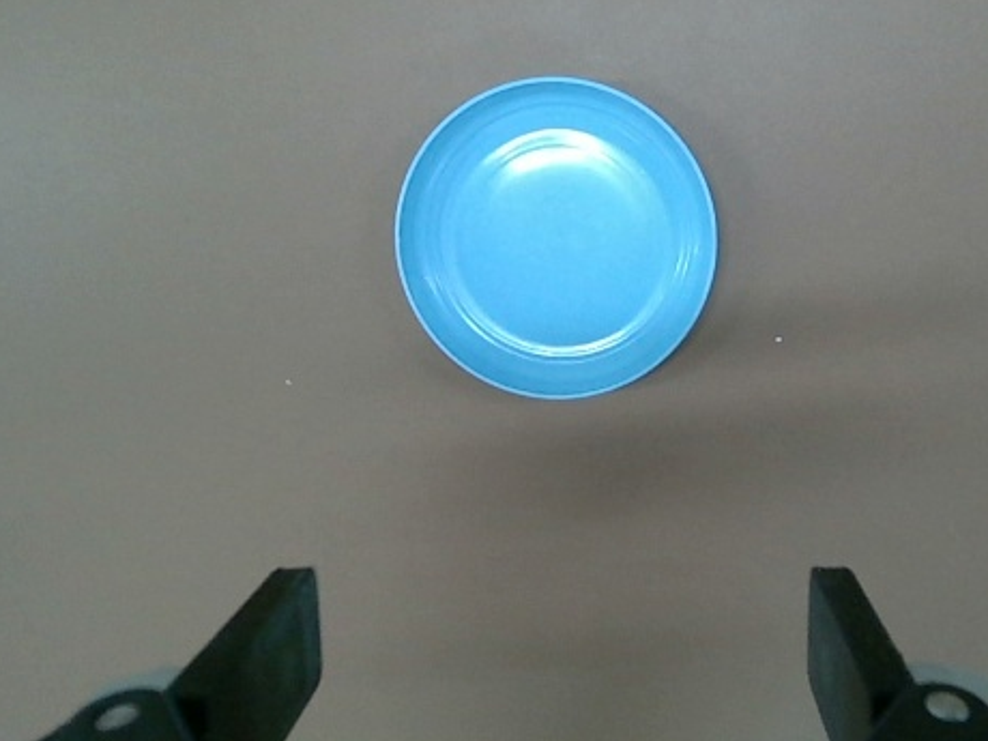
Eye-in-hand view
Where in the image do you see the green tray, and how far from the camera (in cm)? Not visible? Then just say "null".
null
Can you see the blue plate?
Yes
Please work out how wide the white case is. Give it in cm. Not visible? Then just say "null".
null
